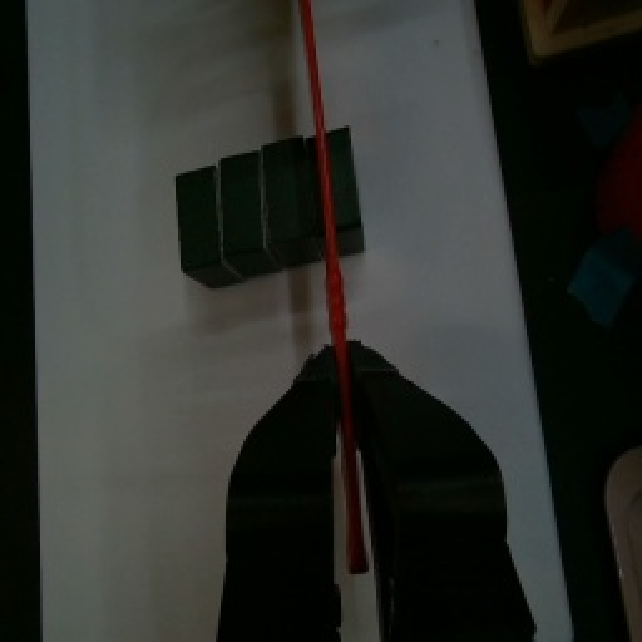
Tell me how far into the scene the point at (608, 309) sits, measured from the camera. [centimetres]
Roughly 19.0 centimetres
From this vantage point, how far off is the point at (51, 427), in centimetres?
Roughly 22.5 centimetres
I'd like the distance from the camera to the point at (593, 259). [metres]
Roughly 0.193 metres
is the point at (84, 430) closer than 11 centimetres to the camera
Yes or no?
No
